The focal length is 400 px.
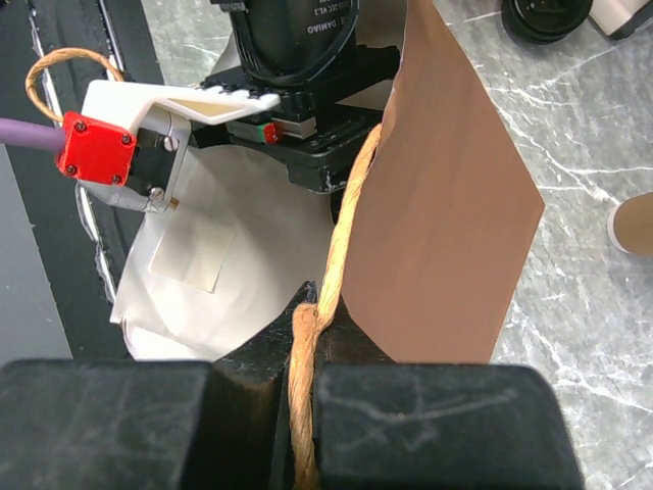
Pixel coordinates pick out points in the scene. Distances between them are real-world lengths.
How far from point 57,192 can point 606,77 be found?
1.996ft

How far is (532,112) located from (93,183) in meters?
0.46

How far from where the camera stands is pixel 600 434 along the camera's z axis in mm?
444

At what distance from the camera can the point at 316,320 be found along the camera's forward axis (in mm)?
105

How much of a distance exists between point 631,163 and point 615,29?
0.15 metres

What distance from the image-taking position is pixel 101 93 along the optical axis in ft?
0.48

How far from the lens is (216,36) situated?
0.41 metres

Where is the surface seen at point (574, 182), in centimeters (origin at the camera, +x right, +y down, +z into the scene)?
(27.4, -6.9, 45.3)

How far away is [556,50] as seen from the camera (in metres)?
0.46

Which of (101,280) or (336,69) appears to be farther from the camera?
(101,280)

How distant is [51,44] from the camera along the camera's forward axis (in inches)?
15.26

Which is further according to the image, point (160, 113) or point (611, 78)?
point (611, 78)

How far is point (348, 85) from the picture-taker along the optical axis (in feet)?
0.57

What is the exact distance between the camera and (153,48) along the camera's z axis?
0.41 meters

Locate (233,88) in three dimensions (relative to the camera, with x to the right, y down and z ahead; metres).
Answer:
(-0.046, -0.071, 0.183)

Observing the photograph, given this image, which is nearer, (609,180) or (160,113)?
(160,113)

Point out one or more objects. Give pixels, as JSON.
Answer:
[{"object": "paper bag", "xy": [439, 204]}, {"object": "twine handle", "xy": [347, 235]}]

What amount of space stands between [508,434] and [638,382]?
1.827ft
